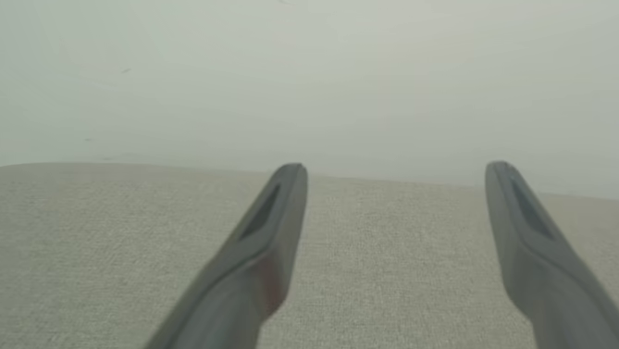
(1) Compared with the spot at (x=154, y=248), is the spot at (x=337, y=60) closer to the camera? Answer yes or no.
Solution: no
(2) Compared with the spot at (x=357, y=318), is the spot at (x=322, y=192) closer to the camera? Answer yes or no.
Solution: no
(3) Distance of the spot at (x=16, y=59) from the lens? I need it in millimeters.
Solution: 698
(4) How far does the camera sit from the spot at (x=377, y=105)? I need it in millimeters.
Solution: 667
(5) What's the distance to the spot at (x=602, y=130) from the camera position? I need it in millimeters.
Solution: 650
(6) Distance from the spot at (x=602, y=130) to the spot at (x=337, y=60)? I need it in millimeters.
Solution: 439
